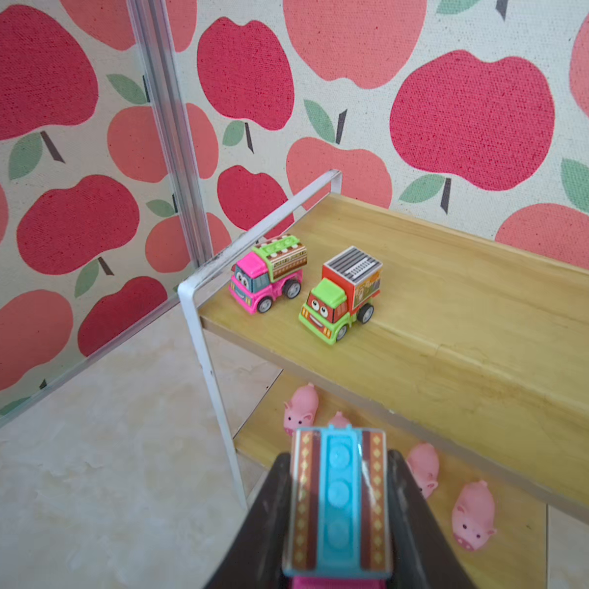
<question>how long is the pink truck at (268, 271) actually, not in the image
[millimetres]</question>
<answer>about 54 millimetres</answer>
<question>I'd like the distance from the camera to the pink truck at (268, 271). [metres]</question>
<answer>about 0.207 metres</answer>
